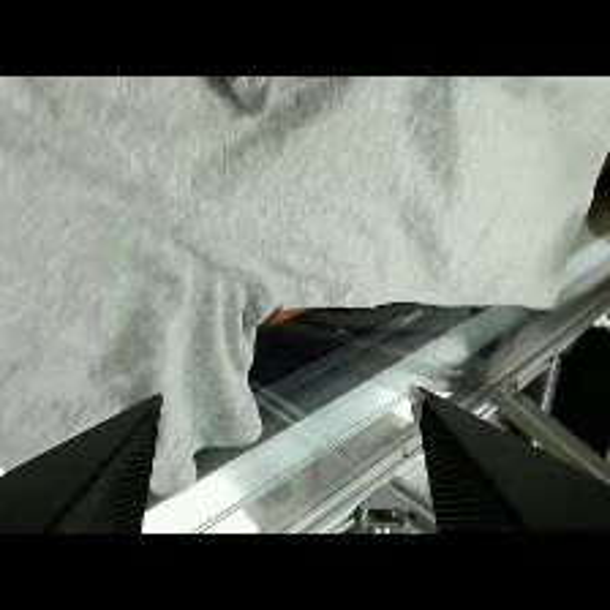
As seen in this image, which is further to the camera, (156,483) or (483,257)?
(483,257)

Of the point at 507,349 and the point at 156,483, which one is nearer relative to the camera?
the point at 156,483

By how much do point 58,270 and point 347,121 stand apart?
0.174 meters

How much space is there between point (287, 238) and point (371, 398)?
0.184 m

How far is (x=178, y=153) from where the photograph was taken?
28.3 centimetres

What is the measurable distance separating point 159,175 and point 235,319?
9.3 centimetres

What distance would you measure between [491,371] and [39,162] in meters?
0.505

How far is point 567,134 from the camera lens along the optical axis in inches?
21.82

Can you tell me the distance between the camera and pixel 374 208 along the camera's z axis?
0.397 metres

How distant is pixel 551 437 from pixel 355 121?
0.355m

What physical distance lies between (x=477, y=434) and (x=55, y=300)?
0.686ft

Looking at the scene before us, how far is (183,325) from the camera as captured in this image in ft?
1.050

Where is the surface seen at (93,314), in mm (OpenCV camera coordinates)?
(-83, 0, 284)

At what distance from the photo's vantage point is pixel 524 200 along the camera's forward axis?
54.0 cm

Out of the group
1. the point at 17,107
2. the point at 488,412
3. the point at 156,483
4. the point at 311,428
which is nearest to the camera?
the point at 17,107

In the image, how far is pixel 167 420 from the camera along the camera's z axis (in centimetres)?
31.7

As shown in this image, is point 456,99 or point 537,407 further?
point 537,407

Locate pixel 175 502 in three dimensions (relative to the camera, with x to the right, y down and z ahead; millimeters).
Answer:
(-62, 107, 372)

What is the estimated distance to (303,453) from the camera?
45.0 cm

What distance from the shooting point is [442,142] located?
16.58 inches

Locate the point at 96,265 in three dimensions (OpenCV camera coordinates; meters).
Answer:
(-0.079, -0.021, 0.276)

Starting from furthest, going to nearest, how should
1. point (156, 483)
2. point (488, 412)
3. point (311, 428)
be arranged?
point (488, 412), point (311, 428), point (156, 483)

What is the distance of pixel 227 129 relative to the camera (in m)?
0.296
